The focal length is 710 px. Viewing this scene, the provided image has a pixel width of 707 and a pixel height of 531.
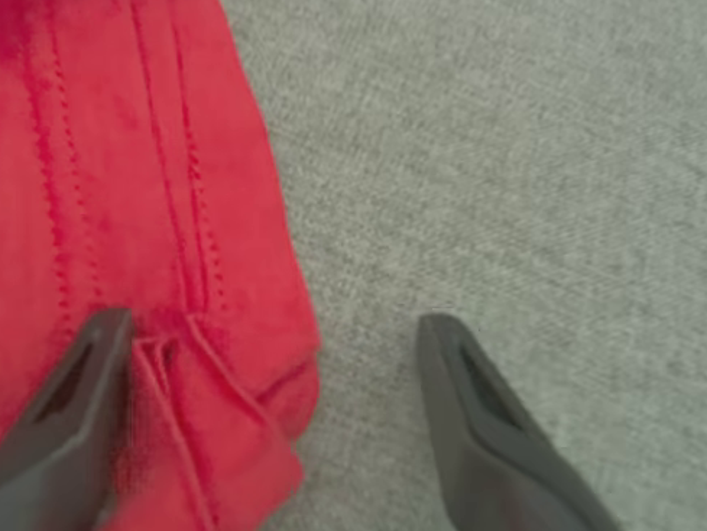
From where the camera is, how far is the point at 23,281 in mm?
92

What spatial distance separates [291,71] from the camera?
124 millimetres

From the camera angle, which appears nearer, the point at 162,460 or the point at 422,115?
the point at 162,460

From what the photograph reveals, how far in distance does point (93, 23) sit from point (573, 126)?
88 millimetres

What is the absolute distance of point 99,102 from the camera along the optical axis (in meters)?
0.106

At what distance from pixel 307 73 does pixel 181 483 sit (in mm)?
74

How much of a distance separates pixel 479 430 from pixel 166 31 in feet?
0.259

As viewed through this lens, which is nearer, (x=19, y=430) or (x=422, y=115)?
(x=19, y=430)

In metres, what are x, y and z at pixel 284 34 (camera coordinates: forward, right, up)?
(0.127, -0.012, 0.041)

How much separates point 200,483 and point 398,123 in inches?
2.81

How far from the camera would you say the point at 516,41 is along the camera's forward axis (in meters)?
0.145

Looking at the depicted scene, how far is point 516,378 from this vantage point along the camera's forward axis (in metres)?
0.113

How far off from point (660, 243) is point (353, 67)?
6.2cm

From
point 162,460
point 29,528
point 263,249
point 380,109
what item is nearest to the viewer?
point 29,528

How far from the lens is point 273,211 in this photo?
110 millimetres

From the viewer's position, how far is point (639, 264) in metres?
0.129

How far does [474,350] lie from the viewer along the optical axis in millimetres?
100

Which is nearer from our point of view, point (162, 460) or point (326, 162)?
point (162, 460)

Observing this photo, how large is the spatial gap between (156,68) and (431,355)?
0.203ft

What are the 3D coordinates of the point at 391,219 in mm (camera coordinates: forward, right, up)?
(118, 6, 8)

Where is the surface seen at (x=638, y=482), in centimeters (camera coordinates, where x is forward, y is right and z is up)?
(11.2, 4.2, -3.2)

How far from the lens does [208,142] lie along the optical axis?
11.0 cm

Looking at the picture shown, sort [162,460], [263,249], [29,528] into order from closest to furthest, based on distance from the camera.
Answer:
[29,528]
[162,460]
[263,249]
